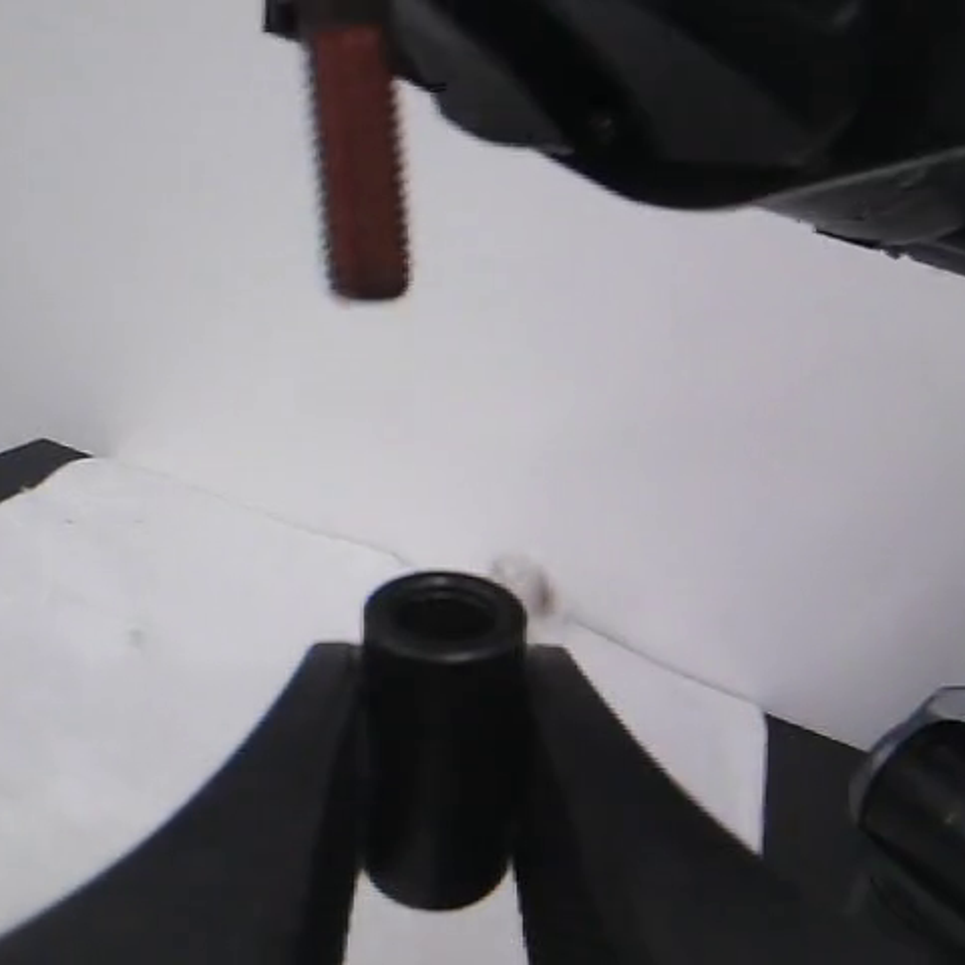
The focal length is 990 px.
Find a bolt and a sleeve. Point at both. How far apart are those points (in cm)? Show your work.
Bolt: at (356, 169), depth: about 9.8 cm
Sleeve: at (447, 773), depth: about 10.2 cm
Difference in the image plane: about 6.2 cm
Depth difference = 10.2 - 9.8 = 0.4 cm
Total distance = sqrt(difference in the image plane^2 + depth difference^2) = sqrt(6.2^2 + 0.4^2) = 6.2 cm
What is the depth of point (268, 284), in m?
0.762
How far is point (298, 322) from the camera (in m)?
0.765
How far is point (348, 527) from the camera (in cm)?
82.0
